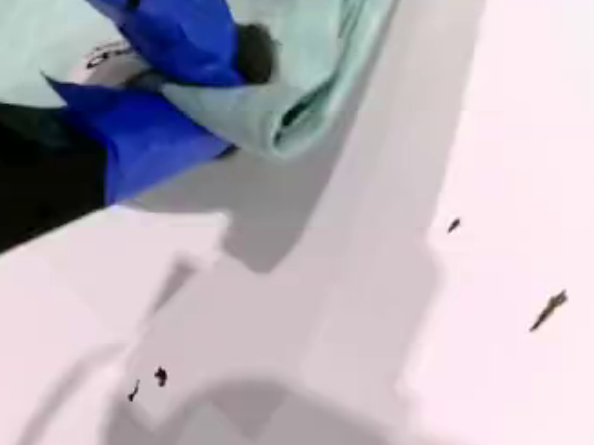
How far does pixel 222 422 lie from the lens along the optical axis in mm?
136

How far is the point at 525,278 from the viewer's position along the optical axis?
110 mm

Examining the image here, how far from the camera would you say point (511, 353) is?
4.37 inches

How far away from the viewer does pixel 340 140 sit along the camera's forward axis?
0.421 feet

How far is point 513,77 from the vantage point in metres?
0.113

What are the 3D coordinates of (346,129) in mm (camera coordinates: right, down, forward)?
(8, -17, 128)

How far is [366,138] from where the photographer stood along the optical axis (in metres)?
0.126

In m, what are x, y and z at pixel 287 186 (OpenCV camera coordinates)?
(-0.002, -0.007, 0.133)

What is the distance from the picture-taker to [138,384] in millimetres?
146

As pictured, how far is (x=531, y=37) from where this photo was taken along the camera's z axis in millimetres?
112

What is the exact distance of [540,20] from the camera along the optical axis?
0.365 ft

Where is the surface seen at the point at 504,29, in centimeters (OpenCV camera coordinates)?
(3.1, -3.2, 11.4)
